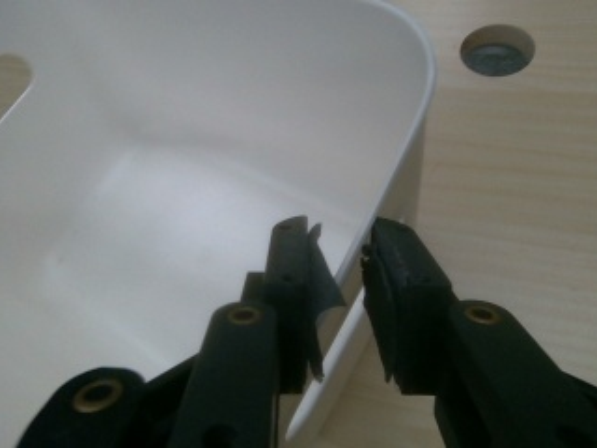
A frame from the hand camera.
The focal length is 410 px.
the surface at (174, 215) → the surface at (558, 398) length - 26 cm
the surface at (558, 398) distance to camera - 5 cm
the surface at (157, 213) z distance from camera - 29 cm
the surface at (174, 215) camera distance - 29 cm
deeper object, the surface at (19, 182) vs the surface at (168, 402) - the surface at (19, 182)
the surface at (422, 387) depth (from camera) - 8 cm
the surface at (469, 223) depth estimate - 24 cm
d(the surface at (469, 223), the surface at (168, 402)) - 22 cm
